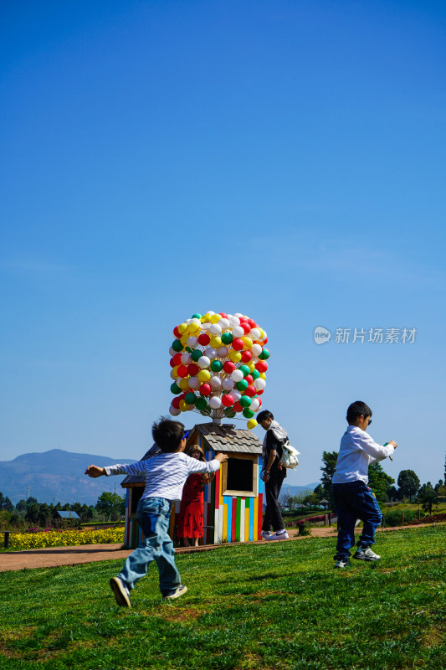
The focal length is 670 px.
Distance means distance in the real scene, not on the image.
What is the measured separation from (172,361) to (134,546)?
16.3ft

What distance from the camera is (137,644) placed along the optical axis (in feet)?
17.5

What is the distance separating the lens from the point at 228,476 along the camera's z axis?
1705 centimetres

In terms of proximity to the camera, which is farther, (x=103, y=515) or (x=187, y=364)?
(x=103, y=515)

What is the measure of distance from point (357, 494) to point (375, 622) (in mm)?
2105

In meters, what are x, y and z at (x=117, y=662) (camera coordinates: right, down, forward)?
(-0.79, 2.45, 5.01)

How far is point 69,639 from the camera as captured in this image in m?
5.62

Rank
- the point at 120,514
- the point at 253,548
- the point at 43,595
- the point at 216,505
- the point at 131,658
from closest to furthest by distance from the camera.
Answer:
the point at 131,658 < the point at 43,595 < the point at 253,548 < the point at 216,505 < the point at 120,514

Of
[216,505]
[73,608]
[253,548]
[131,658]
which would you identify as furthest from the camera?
[216,505]

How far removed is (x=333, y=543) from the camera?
1114 centimetres

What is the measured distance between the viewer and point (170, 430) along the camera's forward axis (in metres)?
6.51

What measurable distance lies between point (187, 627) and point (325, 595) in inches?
55.9

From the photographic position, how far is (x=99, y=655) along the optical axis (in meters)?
5.18

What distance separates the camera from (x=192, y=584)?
7.69m

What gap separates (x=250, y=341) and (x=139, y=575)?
10.6 m

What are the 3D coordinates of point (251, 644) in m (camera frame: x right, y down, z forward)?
(0.22, 2.36, 5.11)

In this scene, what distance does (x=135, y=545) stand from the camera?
1744cm

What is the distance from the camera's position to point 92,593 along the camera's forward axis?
27.3 ft

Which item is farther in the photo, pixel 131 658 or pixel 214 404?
pixel 214 404

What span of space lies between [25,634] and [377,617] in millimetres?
3097

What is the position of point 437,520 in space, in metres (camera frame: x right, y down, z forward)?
(5.44, 4.70, 16.98)

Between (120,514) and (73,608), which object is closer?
(73,608)

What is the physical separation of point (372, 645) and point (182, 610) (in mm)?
2013
